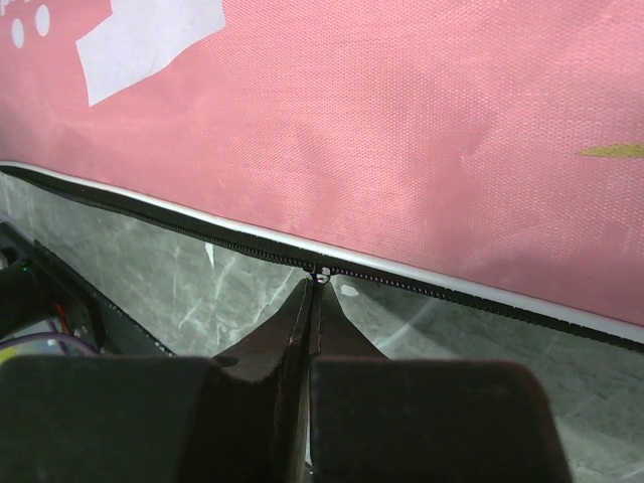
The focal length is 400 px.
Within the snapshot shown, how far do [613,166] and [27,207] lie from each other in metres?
0.451

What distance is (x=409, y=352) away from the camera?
0.154 meters

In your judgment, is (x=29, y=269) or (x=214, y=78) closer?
(x=214, y=78)

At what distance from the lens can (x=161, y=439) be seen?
0.097 feet

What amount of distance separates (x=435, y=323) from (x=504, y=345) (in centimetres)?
2.4

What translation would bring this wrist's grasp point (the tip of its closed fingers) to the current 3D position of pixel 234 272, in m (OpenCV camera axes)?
(-0.044, -0.002, 0.055)

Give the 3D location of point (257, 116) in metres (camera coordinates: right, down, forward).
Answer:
(-0.028, -0.047, 0.151)

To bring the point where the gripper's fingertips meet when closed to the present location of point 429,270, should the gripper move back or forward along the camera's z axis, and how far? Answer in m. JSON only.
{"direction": "back", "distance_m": 0.025}

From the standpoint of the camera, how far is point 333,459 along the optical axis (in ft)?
0.094

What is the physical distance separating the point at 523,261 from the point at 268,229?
0.302ft

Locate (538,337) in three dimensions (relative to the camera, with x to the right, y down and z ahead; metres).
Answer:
(0.064, 0.030, 0.120)

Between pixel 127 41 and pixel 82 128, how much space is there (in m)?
0.058

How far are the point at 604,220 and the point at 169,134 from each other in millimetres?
169

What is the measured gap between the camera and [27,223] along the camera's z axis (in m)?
0.389

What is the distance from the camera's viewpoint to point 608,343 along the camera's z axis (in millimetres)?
104

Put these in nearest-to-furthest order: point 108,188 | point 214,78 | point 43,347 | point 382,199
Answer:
point 382,199, point 214,78, point 108,188, point 43,347

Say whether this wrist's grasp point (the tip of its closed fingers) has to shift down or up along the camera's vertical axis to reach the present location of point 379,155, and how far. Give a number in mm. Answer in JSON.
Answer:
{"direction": "up", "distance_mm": 45}

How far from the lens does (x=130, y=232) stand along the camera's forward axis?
0.260 m

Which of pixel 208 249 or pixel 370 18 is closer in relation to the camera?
pixel 370 18

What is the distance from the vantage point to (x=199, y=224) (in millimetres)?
174

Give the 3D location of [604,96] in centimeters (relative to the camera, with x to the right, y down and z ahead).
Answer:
(6.4, -3.3, 9.1)

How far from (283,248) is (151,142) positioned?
9.1 centimetres

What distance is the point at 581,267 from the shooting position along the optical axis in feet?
0.335

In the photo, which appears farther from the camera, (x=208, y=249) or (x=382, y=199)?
(x=208, y=249)

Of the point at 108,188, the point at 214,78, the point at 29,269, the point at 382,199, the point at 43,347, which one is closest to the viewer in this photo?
the point at 382,199

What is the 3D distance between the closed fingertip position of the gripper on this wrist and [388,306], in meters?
0.029

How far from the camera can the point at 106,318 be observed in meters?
0.349
